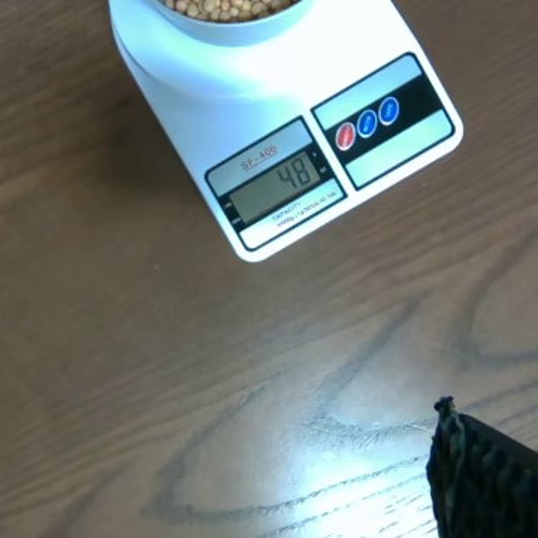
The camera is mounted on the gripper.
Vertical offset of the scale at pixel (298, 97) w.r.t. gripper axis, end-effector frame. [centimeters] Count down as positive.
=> -3.8
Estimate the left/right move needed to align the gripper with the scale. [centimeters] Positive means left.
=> -5.3
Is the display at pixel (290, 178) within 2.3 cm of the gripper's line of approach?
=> No.
